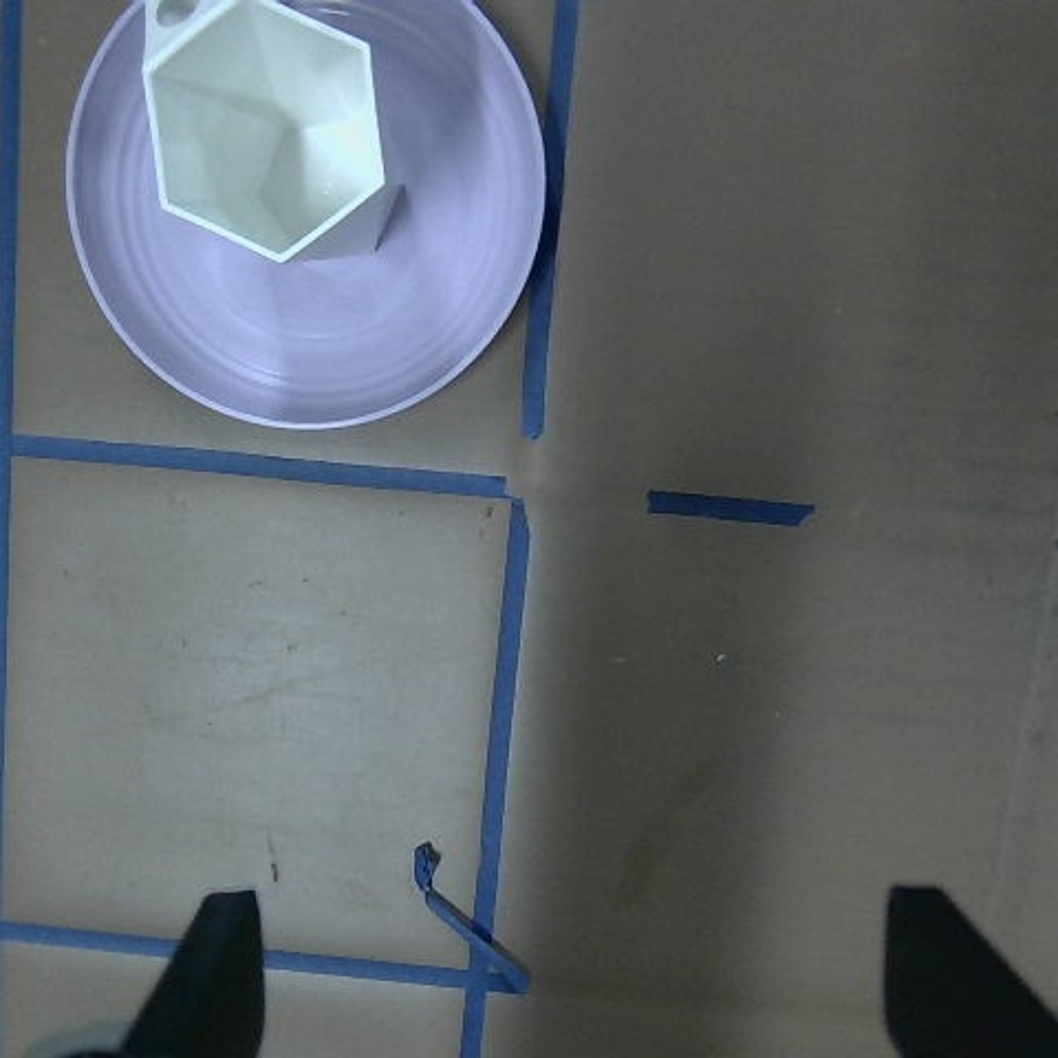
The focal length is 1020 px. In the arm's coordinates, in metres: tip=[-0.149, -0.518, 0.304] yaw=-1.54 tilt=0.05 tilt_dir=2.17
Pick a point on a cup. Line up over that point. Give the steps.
Cup: at (270, 137)
Where the gripper would land: (555, 568)
Gap right in the picture ≈ -0.119 m
Gap up in the picture ≈ 0.188 m
Picture right, in the arm's axes = (cos(yaw), sin(yaw)) = (cos(-1.54), sin(-1.54)) = (0.031, -1.000)
Picture up, in the arm's axes = (-sin(yaw), cos(yaw)) = (1.000, 0.031)
Move = gap right × picture right + gap up × picture up = -0.119 × (0.031, -1.000) + 0.188 × (1.000, 0.031) = (0.184, 0.125) m
Goal = tip + move = (-0.149, -0.518) + (0.184, 0.125) = (0.035, -0.393) m
Distance to move = √(0.184² + 0.125²) = 0.222 m
Lined up before moving (within 0.02 m)? 0.222 ≥ 0.02, so no
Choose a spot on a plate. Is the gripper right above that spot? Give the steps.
Plate: at (428, 309)
Where the gripper would land: (555, 568)
Gap right in the picture ≈ -0.054 m
Gap up in the picture ≈ 0.116 m
Picture right, in the arm's axes = (cos(yaw), sin(yaw)) = (cos(-1.54), sin(-1.54)) = (0.031, -1.000)
Picture up, in the arm's axes = (-sin(yaw), cos(yaw)) = (1.000, 0.031)
Move = gap right × picture right + gap up × picture up = -0.054 × (0.031, -1.000) + 0.116 × (1.000, 0.031) = (0.114, 0.058) m
Goal = tip + move = (-0.149, -0.518) + (0.114, 0.058) = (-0.035, -0.460) m
Distance to move = √(0.114² + 0.058²) = 0.128 m
Lined up (within 0.02 m)? 0.128 ≥ 0.02, so no
